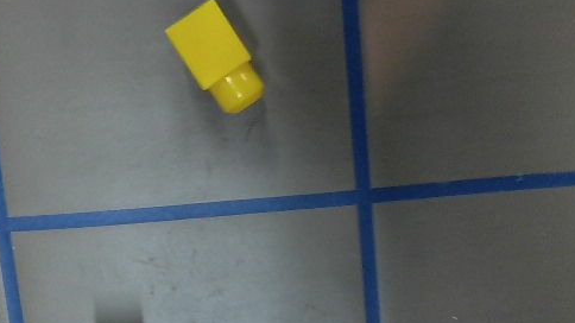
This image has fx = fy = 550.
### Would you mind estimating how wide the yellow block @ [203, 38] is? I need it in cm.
3.0cm

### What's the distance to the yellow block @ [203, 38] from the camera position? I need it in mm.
285mm.

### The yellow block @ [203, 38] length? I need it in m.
It measures roughly 0.057m.

